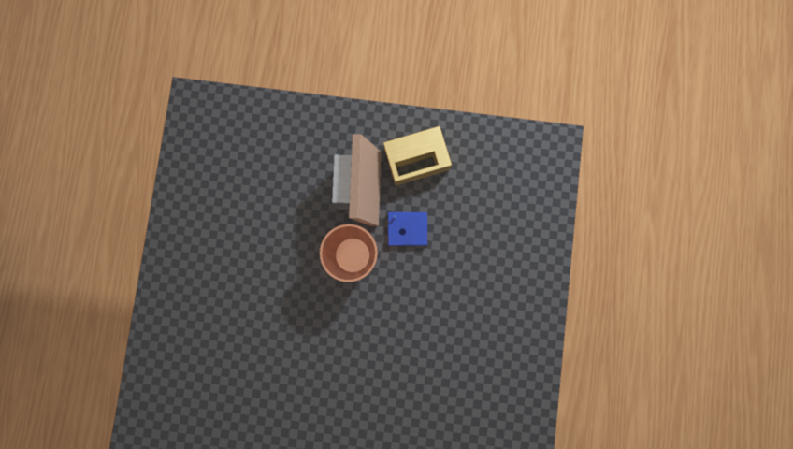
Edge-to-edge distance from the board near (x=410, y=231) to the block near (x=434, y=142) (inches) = 2
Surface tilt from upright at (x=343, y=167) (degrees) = 90
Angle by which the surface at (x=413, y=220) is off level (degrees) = 0
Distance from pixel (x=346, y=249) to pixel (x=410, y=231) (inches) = 5
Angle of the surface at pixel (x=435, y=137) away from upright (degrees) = 90
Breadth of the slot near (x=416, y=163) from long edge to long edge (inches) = 1
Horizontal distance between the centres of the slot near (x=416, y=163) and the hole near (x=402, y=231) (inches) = 5
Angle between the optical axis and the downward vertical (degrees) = 6
